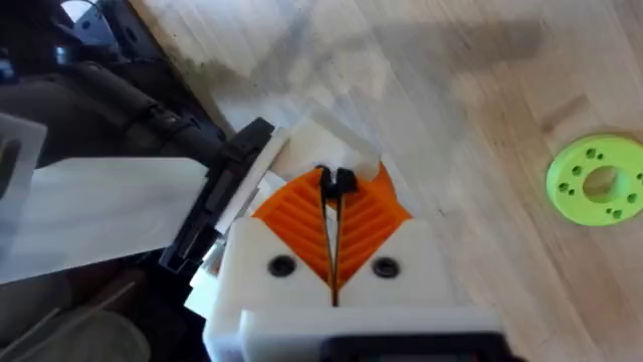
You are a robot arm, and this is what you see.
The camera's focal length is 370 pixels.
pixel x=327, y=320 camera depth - 10.8 cm.
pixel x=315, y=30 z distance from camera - 36.1 cm.
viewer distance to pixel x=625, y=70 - 32.6 cm.
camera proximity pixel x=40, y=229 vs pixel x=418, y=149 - Pixel x=40, y=229.
